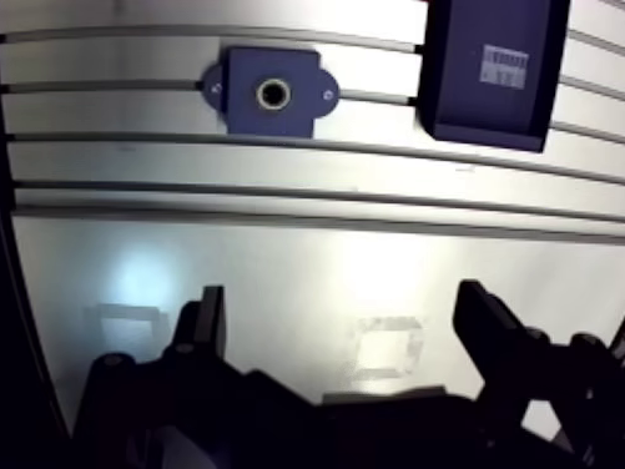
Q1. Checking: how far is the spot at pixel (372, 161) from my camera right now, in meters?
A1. 0.453

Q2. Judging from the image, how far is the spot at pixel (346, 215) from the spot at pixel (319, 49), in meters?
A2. 0.166

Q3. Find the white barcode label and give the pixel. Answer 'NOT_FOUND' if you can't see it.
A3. (504, 65)

